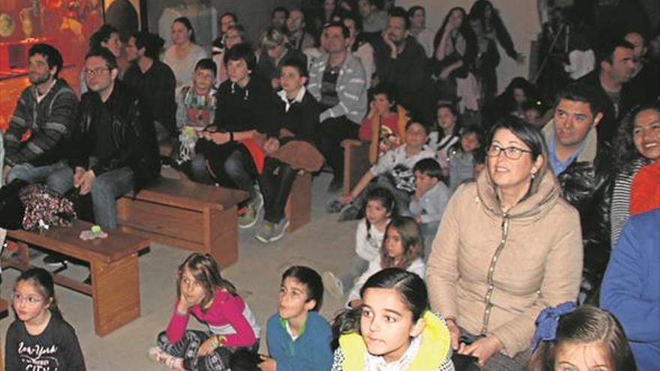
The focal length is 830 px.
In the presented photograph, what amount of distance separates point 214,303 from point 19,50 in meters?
4.63

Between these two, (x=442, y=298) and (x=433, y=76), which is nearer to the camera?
(x=442, y=298)

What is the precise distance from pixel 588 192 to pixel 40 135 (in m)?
3.76

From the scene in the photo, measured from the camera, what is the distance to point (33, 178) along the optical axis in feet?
18.9

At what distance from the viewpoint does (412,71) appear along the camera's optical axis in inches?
325

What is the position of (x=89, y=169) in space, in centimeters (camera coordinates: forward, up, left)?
(569, 11, 165)

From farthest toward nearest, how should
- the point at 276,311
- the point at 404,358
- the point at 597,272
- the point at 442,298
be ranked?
the point at 276,311
the point at 597,272
the point at 442,298
the point at 404,358

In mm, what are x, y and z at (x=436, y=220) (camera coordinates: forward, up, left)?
(5676, -241, -724)

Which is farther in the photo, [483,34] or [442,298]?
[483,34]

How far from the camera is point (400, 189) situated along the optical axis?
6.16 m

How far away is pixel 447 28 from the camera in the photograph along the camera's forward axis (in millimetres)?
9000

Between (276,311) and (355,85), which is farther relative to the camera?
(355,85)

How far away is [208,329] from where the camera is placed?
4863 mm

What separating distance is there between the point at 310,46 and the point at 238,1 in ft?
3.97

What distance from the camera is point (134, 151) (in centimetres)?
571

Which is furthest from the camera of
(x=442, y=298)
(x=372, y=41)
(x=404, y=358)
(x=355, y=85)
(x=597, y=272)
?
(x=372, y=41)

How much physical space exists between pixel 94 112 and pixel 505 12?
5937mm

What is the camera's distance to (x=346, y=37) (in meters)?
7.40

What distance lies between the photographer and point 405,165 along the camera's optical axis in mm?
6168

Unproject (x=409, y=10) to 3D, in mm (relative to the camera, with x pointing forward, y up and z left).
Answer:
(10047, 2111, -965)

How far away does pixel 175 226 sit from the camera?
19.4 ft

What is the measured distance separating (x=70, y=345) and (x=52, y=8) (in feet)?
16.9

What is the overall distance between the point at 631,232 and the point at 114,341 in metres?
3.07
